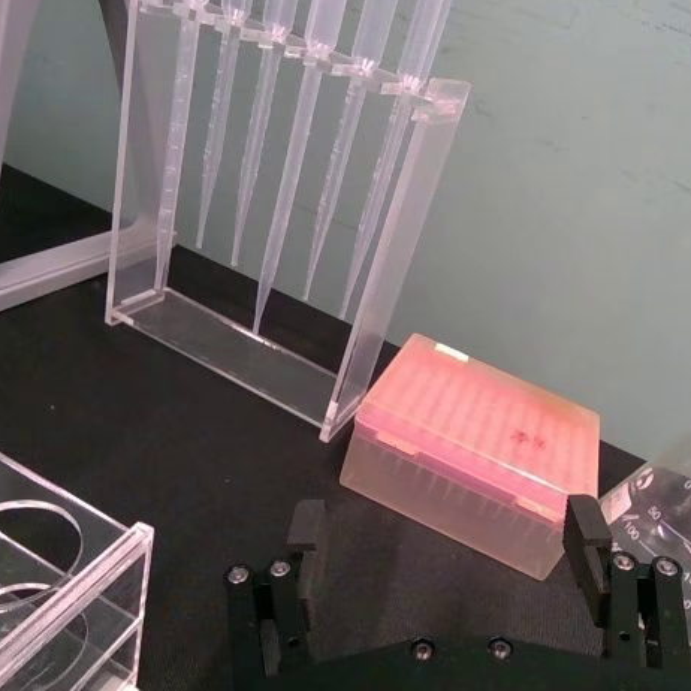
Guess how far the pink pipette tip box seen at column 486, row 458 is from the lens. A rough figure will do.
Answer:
0.26 metres.
